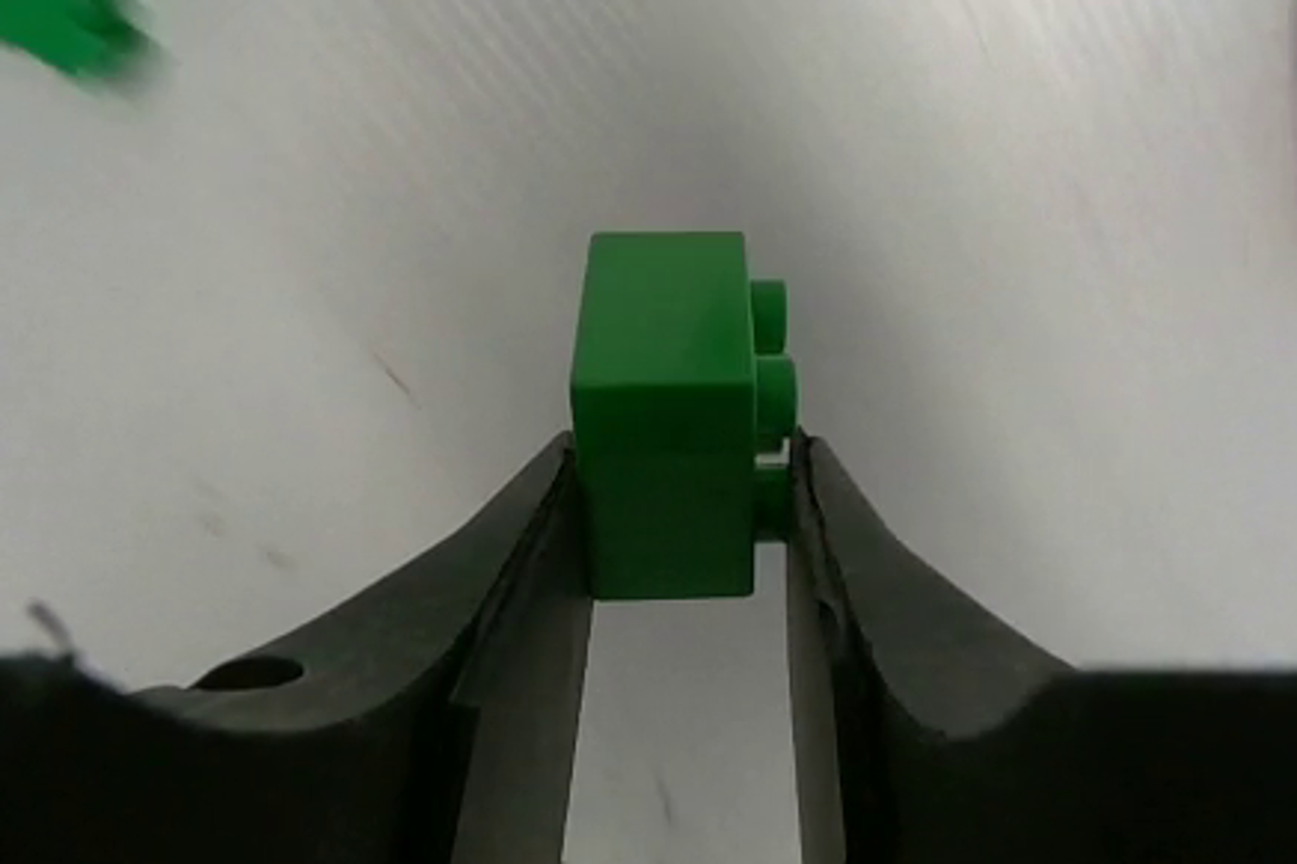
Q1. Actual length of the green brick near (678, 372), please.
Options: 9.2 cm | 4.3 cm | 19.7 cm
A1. 4.3 cm

